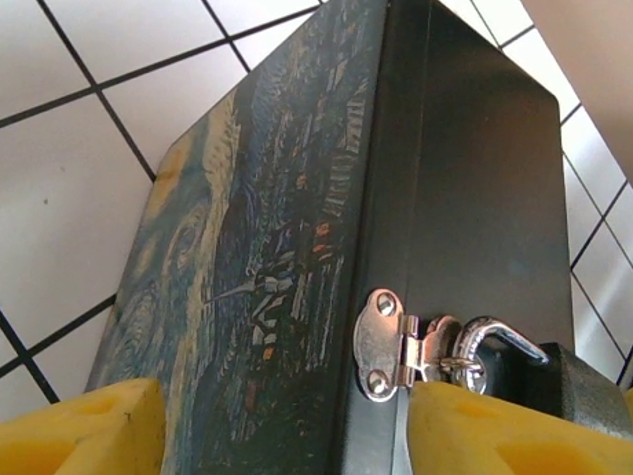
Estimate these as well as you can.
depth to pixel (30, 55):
0.264 m
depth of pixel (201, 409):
0.146 m
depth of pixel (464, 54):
0.171 m
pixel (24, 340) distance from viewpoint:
0.232 m
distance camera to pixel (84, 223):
0.260 m
